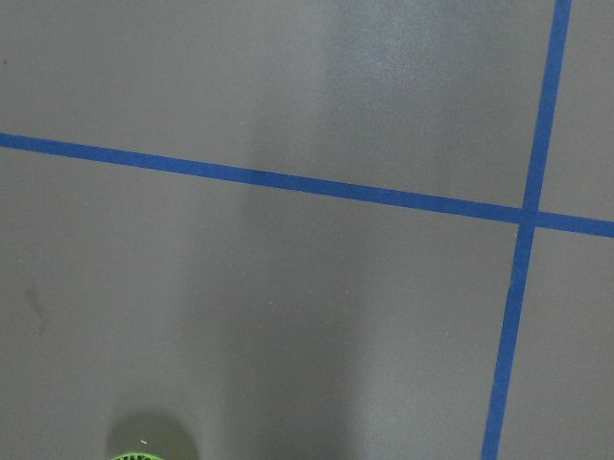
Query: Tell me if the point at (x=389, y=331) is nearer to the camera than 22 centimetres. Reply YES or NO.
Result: NO
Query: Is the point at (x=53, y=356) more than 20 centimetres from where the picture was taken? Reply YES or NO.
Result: YES
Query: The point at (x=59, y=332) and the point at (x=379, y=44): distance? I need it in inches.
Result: approx 11.9 inches
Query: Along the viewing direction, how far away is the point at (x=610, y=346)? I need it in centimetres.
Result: About 28.2 centimetres from the camera.
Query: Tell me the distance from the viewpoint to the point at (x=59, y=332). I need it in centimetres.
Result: Approximately 31.7 centimetres.
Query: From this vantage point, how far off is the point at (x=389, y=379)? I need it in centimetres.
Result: 29.5 centimetres from the camera.
